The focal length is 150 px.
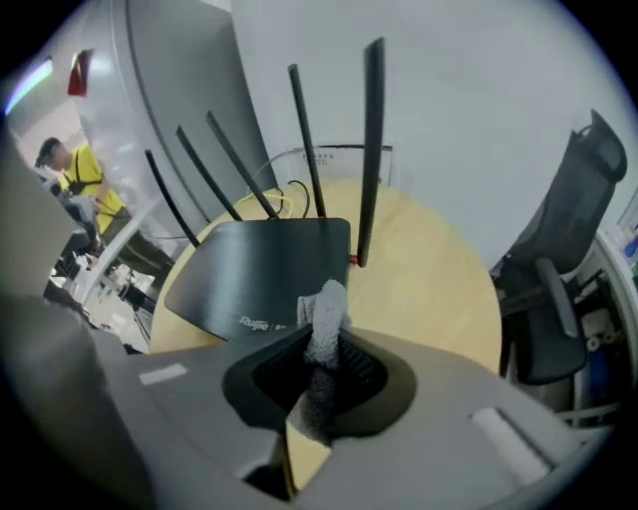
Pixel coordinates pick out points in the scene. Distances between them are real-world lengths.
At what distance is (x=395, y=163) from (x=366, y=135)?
31.7cm

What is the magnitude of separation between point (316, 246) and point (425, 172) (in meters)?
0.345

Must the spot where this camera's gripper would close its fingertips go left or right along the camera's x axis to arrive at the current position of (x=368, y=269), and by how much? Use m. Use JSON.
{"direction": "right", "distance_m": 0.067}

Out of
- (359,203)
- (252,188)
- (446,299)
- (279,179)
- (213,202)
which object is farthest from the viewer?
(279,179)

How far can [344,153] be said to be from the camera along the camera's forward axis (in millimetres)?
344

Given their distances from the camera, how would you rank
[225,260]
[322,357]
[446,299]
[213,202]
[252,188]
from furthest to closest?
1. [213,202]
2. [252,188]
3. [225,260]
4. [446,299]
5. [322,357]

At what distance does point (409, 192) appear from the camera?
351mm

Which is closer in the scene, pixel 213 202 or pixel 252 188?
pixel 252 188

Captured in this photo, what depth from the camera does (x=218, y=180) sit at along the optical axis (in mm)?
402

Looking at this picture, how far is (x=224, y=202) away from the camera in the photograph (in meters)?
0.224

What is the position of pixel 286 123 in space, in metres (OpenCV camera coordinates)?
(-0.095, -0.366, 0.341)

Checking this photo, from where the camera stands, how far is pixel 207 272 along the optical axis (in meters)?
0.165

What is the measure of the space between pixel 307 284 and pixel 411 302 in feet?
0.375

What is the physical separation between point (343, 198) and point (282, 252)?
20.0 centimetres

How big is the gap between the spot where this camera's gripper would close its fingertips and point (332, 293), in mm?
28

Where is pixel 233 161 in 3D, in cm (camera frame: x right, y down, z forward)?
(-11.9, -12.5, 17.1)

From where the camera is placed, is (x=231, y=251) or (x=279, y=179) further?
(x=279, y=179)

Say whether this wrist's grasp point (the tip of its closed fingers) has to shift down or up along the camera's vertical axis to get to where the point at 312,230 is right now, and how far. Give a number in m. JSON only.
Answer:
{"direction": "up", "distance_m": 0.080}

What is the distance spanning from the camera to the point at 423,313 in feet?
0.441

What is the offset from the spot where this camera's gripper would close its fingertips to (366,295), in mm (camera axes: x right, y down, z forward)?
(59, -5, 56)

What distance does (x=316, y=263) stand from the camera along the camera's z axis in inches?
5.89

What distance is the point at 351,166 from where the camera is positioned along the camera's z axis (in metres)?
0.359

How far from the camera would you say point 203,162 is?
335mm

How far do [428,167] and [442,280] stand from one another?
0.292 m

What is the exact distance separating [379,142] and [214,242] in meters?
0.244

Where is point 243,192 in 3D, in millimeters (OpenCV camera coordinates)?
(-299, -233, 527)
